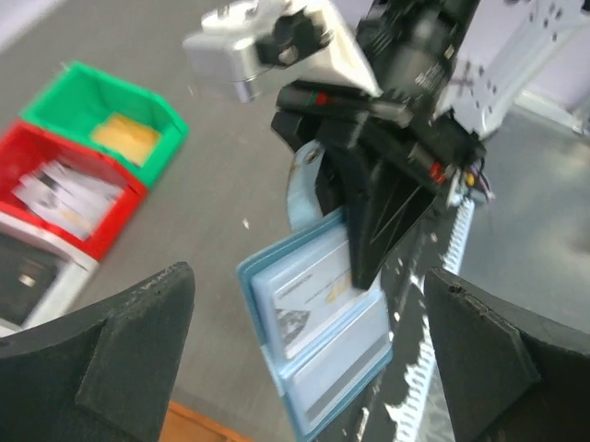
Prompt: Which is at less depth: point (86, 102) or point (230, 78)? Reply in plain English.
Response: Point (230, 78) is nearer the lens.

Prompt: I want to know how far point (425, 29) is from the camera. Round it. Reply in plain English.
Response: Estimated at 20cm.

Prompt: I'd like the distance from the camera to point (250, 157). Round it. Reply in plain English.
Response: Point (250, 157) sits about 65cm away.

